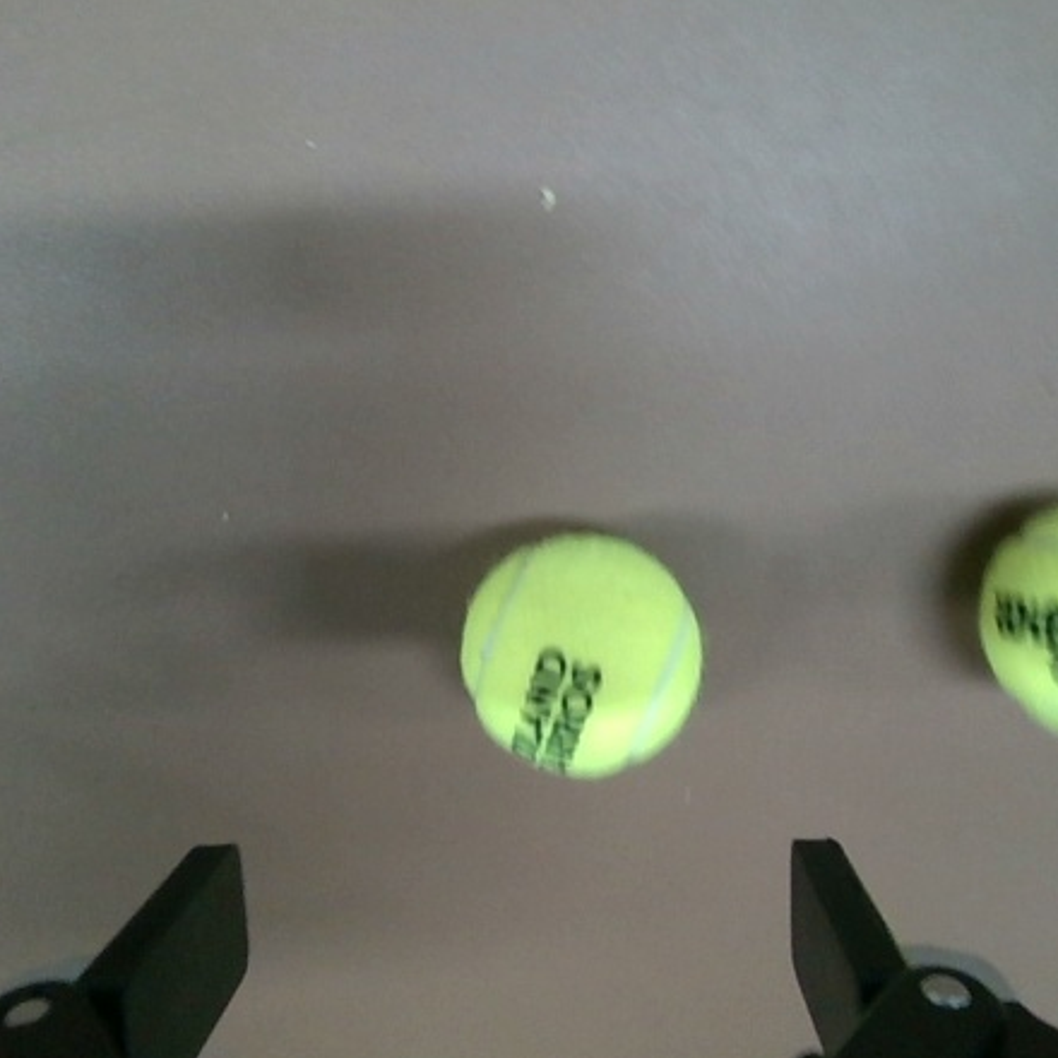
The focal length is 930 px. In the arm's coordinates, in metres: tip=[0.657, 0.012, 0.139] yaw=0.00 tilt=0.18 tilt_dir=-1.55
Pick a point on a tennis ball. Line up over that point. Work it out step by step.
Tennis ball: pixel (583, 638)
Spot straight below the gripper: (533, 672)
Offset right in the image ≈ 0.013 m
Offset up in the image ≈ 0.008 m
Image right, in the arm's axes = (cos(yaw), sin(yaw)) = (cos(0.00), sin(0.00)) = (1.000, 0.000)
Image up, in the arm's axes = (-sin(yaw), cos(yaw)) = (0.000, 1.000)
Move = offset right × image right + offset up × image up = 0.013 × (1.000, 0.000) + 0.008 × (0.000, 1.000) = (0.013, 0.008) m
New position = tip + move = (0.657, 0.012) + (0.013, 0.008) = (0.670, 0.020) m
Distance to move = √(0.013² + 0.008²) = 0.015 m
Lined up already (within 0.02 m)? 0.015 < 0.02, so yes
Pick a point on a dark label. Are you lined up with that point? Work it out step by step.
Dark label: pixel (1025, 619)
Spot straight below the gripper: (533, 672)
Offset right in the image ≈ 0.133 m
Offset up in the image ≈ 0.005 m
Image right, in the arm's axes = (cos(yaw), sin(yaw)) = (cos(0.00), sin(0.00)) = (1.000, 0.000)
Image up, in the arm's axes = (-sin(yaw), cos(yaw)) = (0.000, 1.000)
Move = offset right × image right + offset up × image up = 0.133 × (1.000, 0.000) + 0.005 × (0.000, 1.000) = (0.133, 0.005) m
New position = tip + move = (0.657, 0.012) + (0.133, 0.005) = (0.790, 0.017) m
Distance to move = √(0.133² + 0.005²) = 0.133 m
Lined up (within 0.02 m)? 0.133 ≥ 0.02, so no
